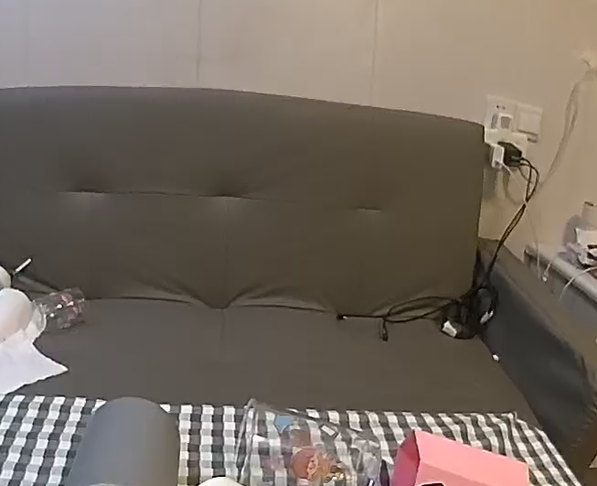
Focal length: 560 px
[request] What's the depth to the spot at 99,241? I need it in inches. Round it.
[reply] 45
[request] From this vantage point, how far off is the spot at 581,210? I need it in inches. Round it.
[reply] 57
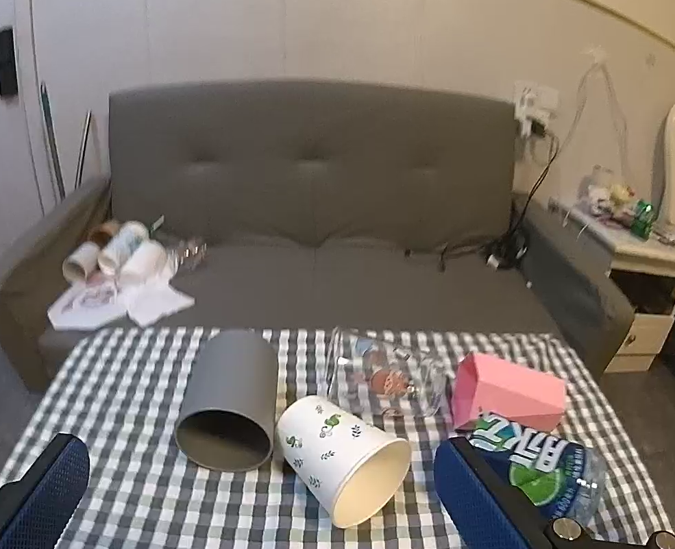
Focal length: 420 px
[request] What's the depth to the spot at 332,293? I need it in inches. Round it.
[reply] 37
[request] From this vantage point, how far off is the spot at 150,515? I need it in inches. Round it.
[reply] 10
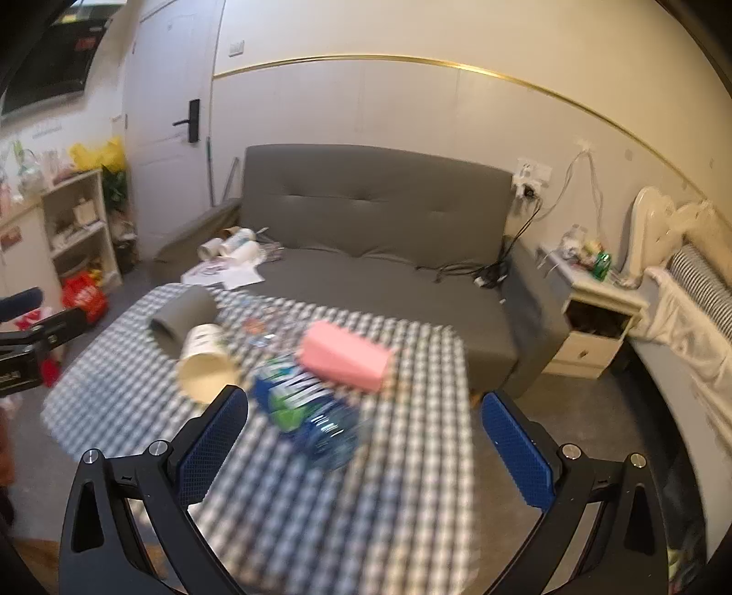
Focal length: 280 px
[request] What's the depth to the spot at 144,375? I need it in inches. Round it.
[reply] 12
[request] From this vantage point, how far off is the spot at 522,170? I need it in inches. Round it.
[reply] 38
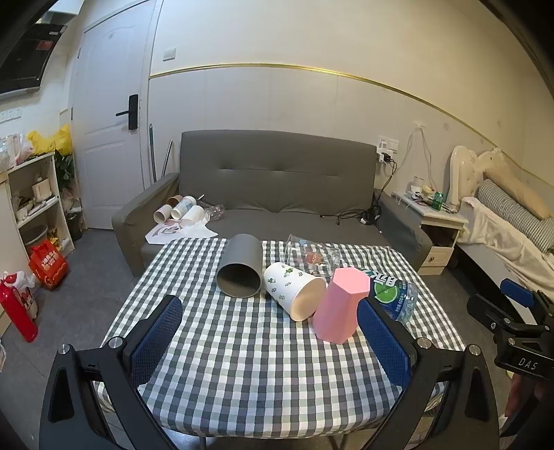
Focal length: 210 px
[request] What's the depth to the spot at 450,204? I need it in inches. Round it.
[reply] 46
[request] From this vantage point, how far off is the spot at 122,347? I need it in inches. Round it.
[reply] 2
